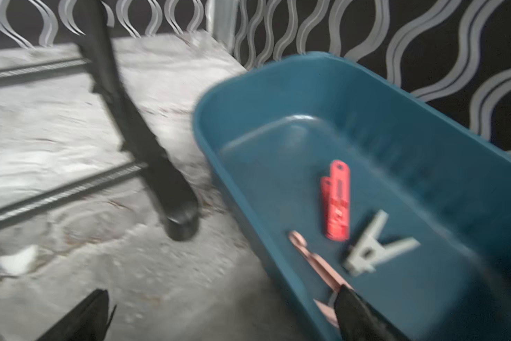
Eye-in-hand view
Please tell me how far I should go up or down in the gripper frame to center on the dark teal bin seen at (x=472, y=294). 0.058 m down
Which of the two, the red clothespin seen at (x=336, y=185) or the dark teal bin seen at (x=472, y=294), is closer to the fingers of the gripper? the red clothespin
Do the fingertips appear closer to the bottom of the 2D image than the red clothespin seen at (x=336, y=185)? yes
